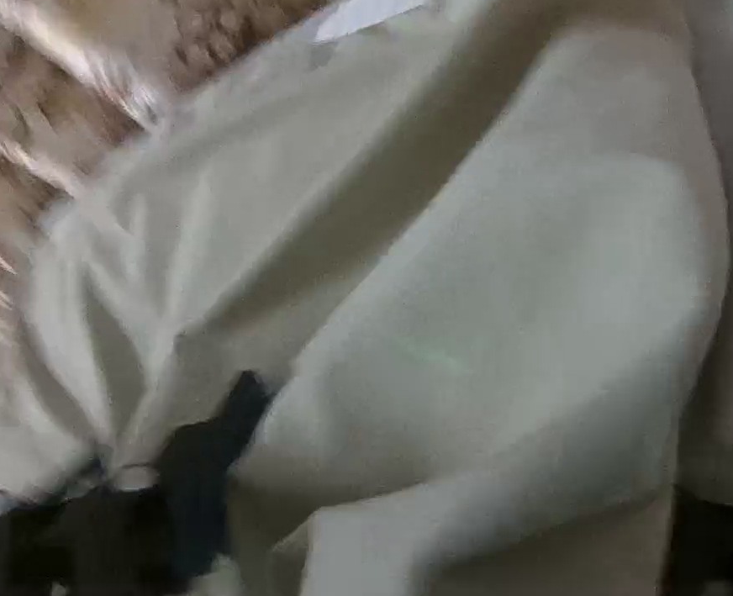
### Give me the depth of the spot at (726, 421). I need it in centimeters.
9.3 centimetres

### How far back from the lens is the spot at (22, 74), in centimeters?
48.1 centimetres

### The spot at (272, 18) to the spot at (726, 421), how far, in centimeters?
52.3 centimetres

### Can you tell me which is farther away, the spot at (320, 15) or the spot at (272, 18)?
The spot at (272, 18)

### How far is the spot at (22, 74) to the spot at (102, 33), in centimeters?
20.6 centimetres

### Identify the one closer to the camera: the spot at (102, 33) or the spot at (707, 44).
The spot at (707, 44)

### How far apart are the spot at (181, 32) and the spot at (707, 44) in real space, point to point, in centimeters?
44.2 centimetres

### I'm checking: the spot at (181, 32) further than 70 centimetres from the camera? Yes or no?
No

